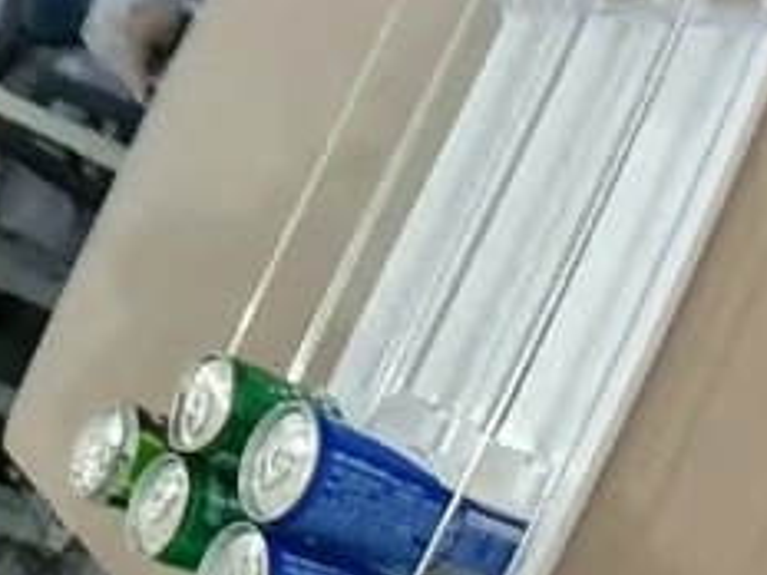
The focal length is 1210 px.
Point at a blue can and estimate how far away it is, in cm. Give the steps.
Position in the image: (322, 484)
Opposite edges: (350, 559), (405, 454)
Size in pixels = √((405 - 350)² + (559 - 454)²) = 119 px
Real size ≈ 5.0 cm
Depth = focal length · real size / size in pixels = 1210 · 5.0 / 119 = 50.8 cm
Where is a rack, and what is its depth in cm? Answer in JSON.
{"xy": [514, 315], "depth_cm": 61.0}
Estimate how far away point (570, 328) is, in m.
0.57
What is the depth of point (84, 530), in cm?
92.4
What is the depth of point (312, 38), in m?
0.90
